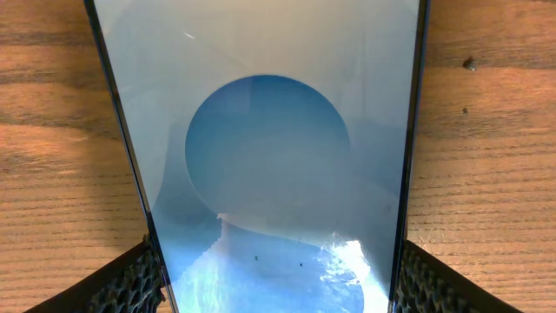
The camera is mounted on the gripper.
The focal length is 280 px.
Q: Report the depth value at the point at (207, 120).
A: 7.8 cm
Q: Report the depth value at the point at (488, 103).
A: 7.7 cm
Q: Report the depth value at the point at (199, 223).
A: 8.9 cm
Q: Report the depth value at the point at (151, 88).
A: 7.5 cm
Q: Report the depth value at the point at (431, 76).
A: 7.5 cm
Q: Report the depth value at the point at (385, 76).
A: 7.3 cm
